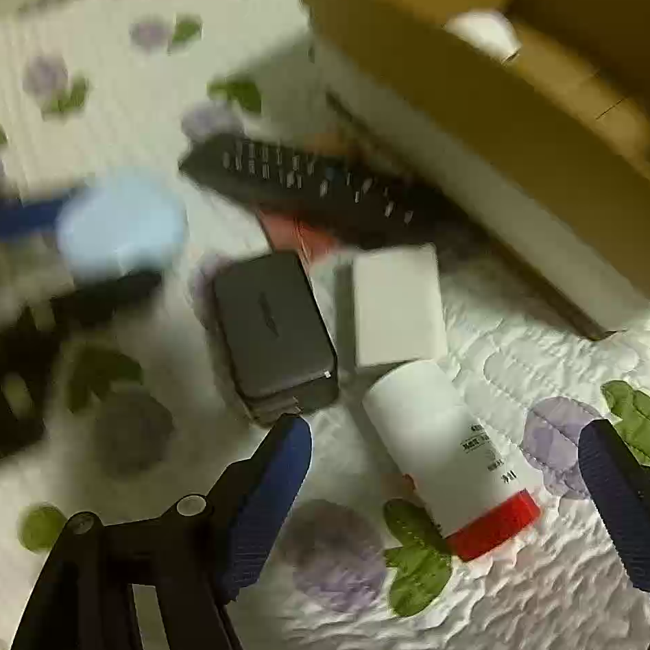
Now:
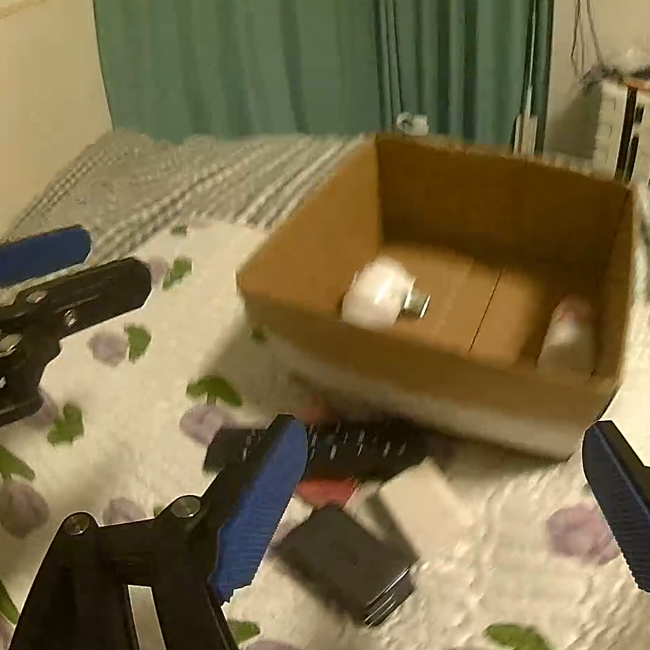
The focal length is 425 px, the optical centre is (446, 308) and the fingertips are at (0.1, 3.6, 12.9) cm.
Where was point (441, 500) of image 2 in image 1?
[423, 307]
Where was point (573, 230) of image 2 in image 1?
out of view
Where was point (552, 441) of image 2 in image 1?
[599, 304]
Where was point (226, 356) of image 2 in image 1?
[269, 65]
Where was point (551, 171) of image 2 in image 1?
out of view
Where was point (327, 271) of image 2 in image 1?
[425, 0]
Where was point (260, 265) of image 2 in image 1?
out of view
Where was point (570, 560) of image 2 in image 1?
[537, 471]
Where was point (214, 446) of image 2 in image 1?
[201, 145]
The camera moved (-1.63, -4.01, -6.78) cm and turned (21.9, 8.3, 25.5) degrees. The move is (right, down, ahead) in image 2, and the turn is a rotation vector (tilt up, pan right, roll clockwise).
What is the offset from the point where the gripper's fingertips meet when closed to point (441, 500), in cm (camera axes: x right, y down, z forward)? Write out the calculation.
Same point in image 1: (423, 307)
Lens distortion: large, but it has little effect on this depth
With the camera's turn undone = (423, 307) rotated by (-21.9, -8.3, -25.5) degrees = (398, 500)
Shift in x = 398 − 441 = -43 px
Pixels from centre = 398 − 446 = -48 px
Depth = (focal length × move right − pixels from centre × move ahead) / shift = (425 × (-1.63) − (-48) × (-6.78)) / (-43) = (-692.75 − 325.44) / (-43) = -1018.19 / (-43) = 23.7 cm
Right of the camera ≈ -0.3 cm
Down from the camera ≈ 11.6 cm
From the fingertips = (right, down, depth) − fingertips = (-0.3, 11.6, 23.7) − (0.1, 3.6, 12.9) = (-0.4, 8.0, 10.8) cm
If I closed now, would that point be between the fingertips? no
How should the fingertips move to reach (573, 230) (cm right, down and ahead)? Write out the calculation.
Same point in image 1: out of view, so can't triangulate
Depth by eye ≈ 33.7 cm
Right of the camera ≈ 10.6 cm
Down from the camera ≈ -6.5 cm
From the fingertips = (right, down, depth) − fingertips = (10.6, -6.5, 33.7) − (0.1, 3.6, 12.9) = (10.5, -10.1, 20.8) cm
If I closed now, would that point be between the fingertips? no
